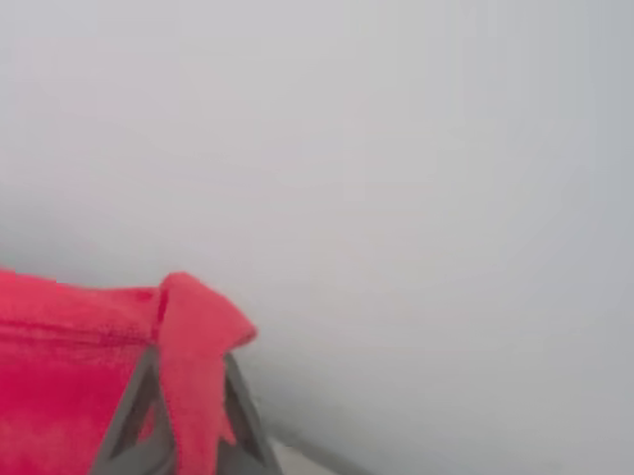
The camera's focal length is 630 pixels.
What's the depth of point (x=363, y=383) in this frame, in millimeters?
About 500 millimeters.
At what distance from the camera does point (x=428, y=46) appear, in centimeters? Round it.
Approximately 31 centimeters.
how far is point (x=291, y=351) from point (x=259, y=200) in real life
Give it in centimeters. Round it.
Best guess: 15 centimeters.
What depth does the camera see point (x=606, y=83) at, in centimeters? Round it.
Around 31 centimeters.
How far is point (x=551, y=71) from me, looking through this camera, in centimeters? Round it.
Roughly 31 centimeters from the viewpoint.
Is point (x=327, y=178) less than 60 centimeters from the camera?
yep
